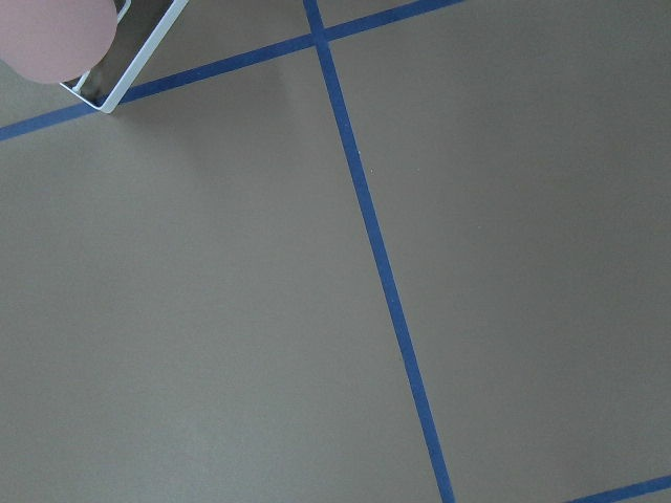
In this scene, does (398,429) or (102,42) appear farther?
(398,429)

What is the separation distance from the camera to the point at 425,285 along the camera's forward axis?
1.227ft

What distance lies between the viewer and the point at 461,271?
37.2 cm

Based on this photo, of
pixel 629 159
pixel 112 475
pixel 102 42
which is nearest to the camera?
pixel 102 42

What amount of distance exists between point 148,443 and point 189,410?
1.70 inches

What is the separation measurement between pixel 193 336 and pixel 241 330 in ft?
0.125

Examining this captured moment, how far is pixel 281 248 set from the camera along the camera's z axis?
0.375m

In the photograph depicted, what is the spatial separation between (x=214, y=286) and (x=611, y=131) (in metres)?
0.323

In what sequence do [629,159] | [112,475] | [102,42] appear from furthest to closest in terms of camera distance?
[112,475] > [629,159] > [102,42]

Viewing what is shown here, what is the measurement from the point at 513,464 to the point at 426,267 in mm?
168

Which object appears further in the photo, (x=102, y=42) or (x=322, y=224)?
(x=322, y=224)

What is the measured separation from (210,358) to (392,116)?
233 mm

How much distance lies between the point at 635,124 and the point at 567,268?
4.67 inches

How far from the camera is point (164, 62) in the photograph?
370 millimetres

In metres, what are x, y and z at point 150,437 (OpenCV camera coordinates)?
(-0.147, 0.145, 0.386)

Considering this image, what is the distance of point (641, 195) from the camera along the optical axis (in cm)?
36.6

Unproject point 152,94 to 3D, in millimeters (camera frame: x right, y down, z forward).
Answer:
(-140, -122, 372)

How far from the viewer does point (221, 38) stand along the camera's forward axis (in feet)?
1.208

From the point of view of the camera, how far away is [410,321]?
376mm

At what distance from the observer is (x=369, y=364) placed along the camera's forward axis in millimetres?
378

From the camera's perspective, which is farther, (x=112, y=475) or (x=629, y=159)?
(x=112, y=475)

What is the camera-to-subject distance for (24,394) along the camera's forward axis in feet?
1.269

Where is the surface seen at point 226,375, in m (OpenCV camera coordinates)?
(-0.085, 0.095, 0.382)
